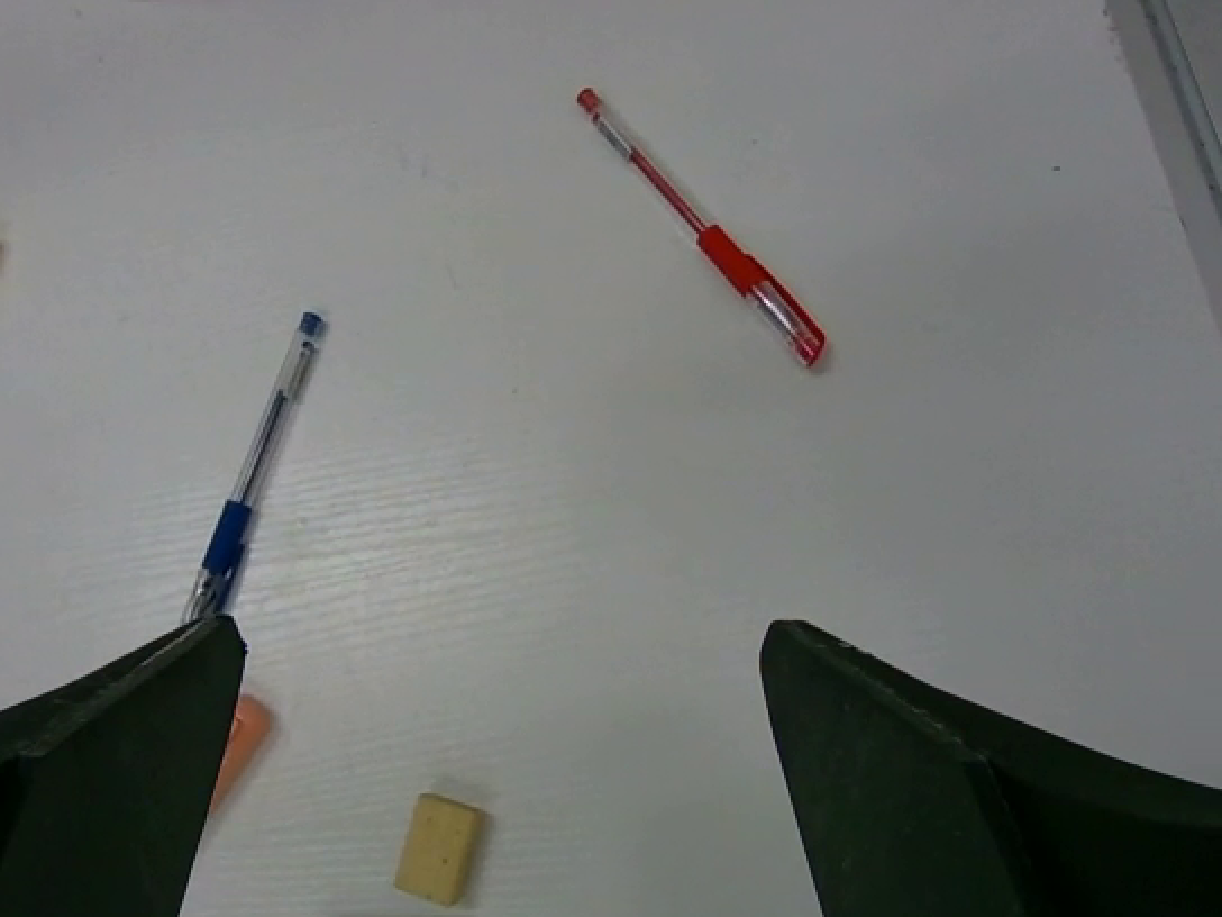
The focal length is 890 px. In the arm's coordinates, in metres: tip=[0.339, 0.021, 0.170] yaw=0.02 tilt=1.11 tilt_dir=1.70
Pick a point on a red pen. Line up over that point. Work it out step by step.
Red pen: pixel (735, 264)
Spot straight below the gripper: (606, 685)
Gap right in the picture ≈ 0.053 m
Gap up in the picture ≈ 0.152 m
Picture right, in the arm's axes = (cos(yaw), sin(yaw)) = (cos(0.02), sin(0.02)) = (1.000, 0.020)
Picture up, in the arm's axes = (-sin(yaw), cos(yaw)) = (-0.020, 1.000)
Move = gap right · picture right + gap up · picture up = 0.053 · (1.000, 0.020) + 0.152 · (-0.020, 1.000) = (0.050, 0.153) m
New position = tip + move = (0.339, 0.021) + (0.050, 0.153) = (0.389, 0.174) m
Distance to move = √(0.050² + 0.153²) = 0.161 m
Lined up before moving (within 0.02 m)? 0.161 ≥ 0.02, so no
